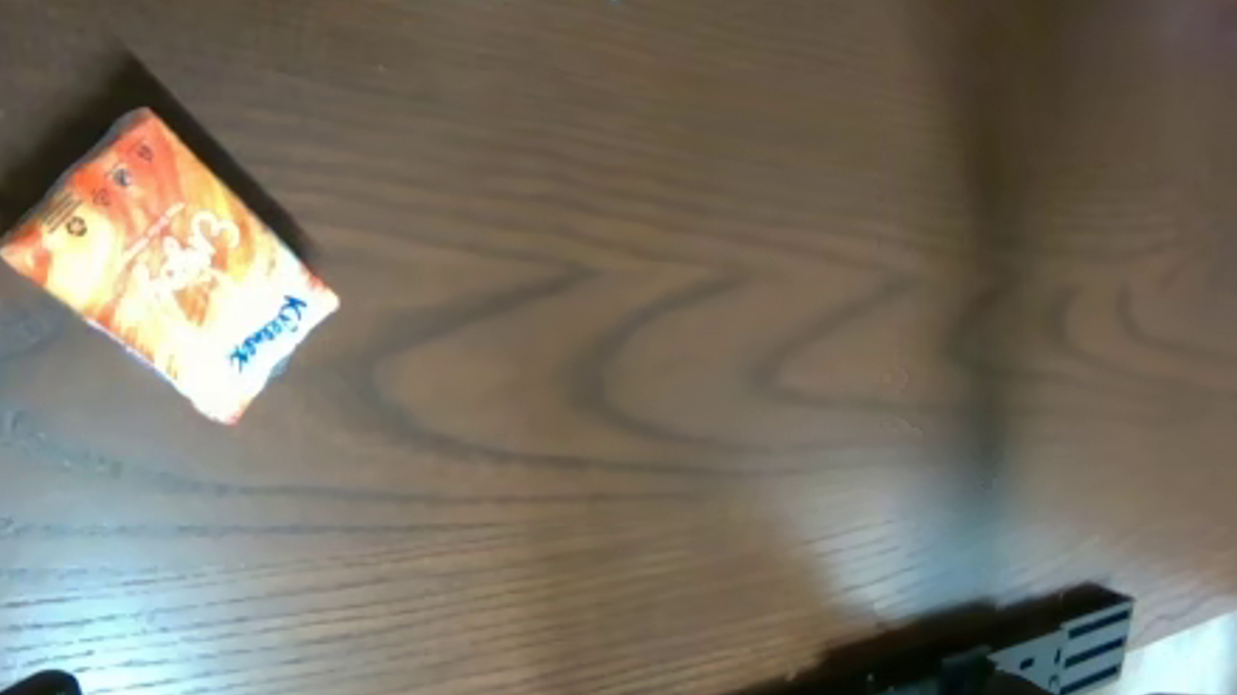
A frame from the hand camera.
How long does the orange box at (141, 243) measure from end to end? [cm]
It comes to about 7.2 centimetres.

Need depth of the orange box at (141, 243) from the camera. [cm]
Somewhere near 23.3 centimetres.

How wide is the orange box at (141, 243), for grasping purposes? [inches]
About 1.9 inches, judging by the image.

